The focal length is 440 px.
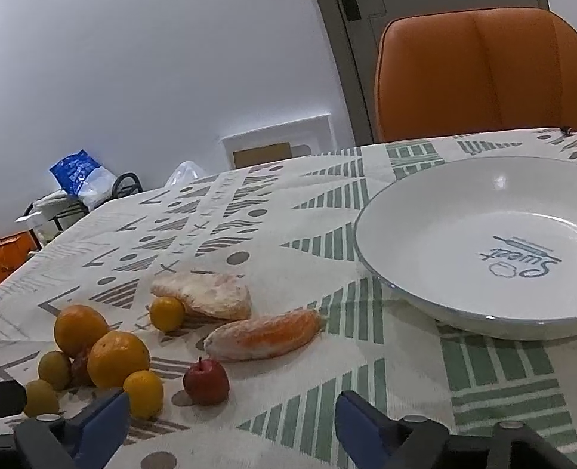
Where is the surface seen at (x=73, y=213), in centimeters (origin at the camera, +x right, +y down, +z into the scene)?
(-102.5, -12.2, 197.2)

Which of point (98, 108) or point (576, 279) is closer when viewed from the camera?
point (576, 279)

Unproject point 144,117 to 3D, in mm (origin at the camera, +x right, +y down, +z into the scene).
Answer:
(-618, -526, 1846)

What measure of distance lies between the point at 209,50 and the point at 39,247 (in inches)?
51.49

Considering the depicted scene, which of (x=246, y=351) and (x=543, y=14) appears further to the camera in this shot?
(x=543, y=14)

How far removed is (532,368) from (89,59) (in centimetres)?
203.9

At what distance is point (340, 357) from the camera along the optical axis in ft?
0.751

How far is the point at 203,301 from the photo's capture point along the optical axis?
271mm

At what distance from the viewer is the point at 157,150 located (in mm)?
1908

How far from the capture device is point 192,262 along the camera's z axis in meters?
0.358

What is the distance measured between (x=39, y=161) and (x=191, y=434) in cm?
225.6

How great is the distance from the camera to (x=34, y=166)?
6.722ft

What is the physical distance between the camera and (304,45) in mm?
1604

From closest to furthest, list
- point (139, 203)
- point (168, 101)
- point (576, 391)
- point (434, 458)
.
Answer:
point (434, 458) < point (576, 391) < point (139, 203) < point (168, 101)

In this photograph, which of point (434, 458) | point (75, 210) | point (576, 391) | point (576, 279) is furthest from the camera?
point (75, 210)

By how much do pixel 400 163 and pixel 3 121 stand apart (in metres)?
2.246

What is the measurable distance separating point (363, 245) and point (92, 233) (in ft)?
1.342

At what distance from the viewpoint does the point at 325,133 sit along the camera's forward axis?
172.5 centimetres

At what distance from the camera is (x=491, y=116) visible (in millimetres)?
723

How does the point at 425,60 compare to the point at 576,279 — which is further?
the point at 425,60

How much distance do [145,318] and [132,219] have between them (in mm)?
252

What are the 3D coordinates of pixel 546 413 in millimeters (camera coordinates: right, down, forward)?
(117, 74, 161)

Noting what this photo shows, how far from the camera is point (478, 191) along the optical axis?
317 mm
